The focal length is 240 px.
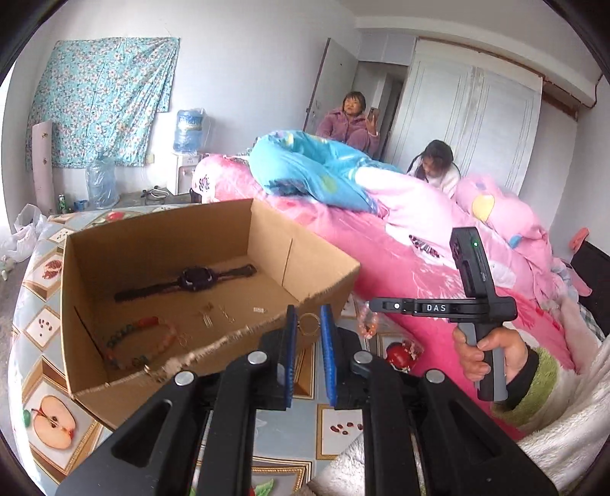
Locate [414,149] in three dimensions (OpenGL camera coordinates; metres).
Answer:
(1.244, 1.226, -2.266)

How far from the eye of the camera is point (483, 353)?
19.3 cm

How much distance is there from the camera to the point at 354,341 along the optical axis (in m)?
0.09

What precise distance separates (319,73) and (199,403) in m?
2.91

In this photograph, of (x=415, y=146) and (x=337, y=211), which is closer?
(x=337, y=211)

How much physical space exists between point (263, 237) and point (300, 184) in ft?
0.91

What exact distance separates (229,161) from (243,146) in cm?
151.8

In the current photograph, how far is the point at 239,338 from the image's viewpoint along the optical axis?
0.495 feet

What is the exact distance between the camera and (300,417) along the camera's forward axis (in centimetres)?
20.1

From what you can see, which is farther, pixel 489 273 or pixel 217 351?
pixel 489 273

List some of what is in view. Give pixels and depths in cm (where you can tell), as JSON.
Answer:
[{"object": "cardboard box", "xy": [324, 267], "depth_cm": 30.2}, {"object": "thin gold ring", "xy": [309, 324]}]

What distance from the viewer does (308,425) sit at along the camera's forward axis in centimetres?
19.5

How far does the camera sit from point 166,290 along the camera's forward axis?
0.29 metres

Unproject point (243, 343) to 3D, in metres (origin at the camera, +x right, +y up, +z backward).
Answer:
(-0.045, -0.062, -0.157)

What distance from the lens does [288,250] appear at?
1.127 ft

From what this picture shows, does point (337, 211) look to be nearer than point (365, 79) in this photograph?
Yes

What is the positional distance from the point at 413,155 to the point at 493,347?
8.707 ft

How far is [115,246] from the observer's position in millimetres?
230
